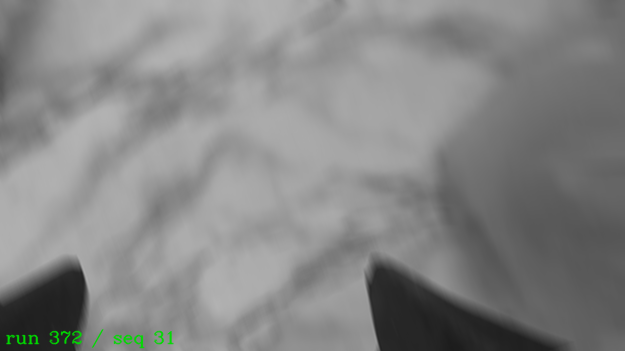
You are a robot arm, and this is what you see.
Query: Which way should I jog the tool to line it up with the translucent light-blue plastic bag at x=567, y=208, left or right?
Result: right
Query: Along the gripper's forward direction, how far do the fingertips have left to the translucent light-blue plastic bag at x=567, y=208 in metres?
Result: approximately 0.034 m
